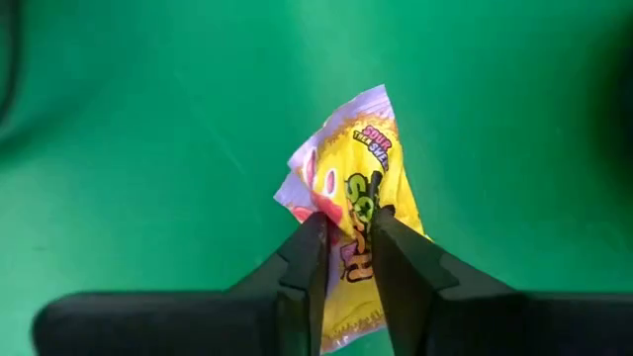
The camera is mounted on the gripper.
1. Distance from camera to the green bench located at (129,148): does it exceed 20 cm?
No.
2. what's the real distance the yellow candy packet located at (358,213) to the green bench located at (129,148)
~11.2 cm.
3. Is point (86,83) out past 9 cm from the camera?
Yes.
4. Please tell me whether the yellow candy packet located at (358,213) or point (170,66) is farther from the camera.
Point (170,66).
